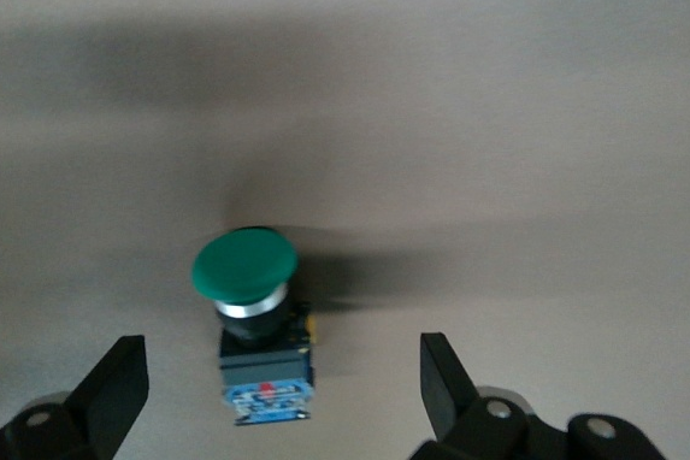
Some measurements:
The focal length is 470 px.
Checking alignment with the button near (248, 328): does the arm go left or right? left
